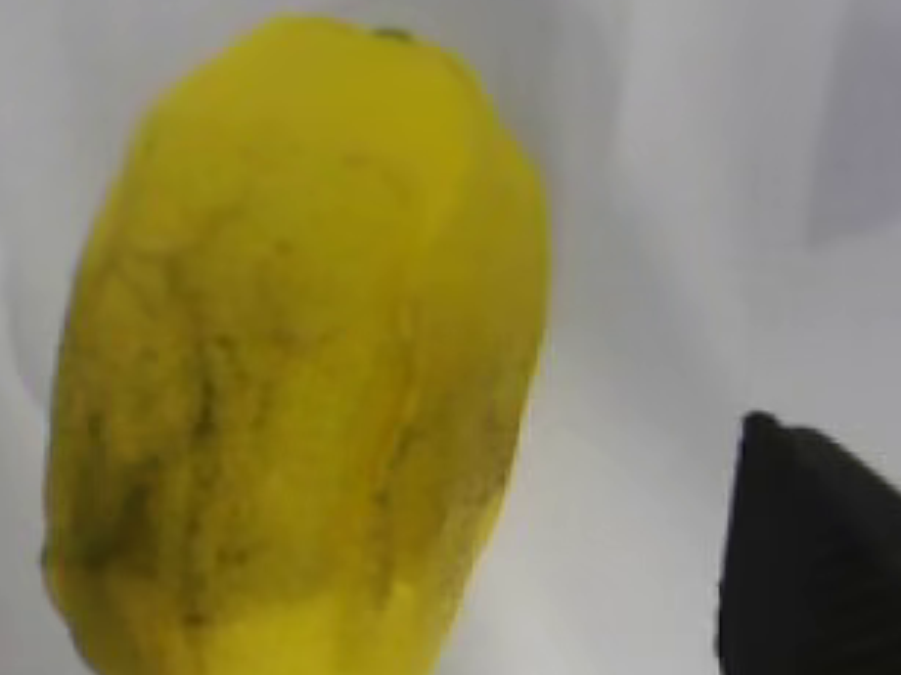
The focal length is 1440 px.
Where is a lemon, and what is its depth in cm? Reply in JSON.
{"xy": [294, 380], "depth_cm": 11.4}
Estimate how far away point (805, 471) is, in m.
0.11
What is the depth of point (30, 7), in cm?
15.9
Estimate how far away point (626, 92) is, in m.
0.15
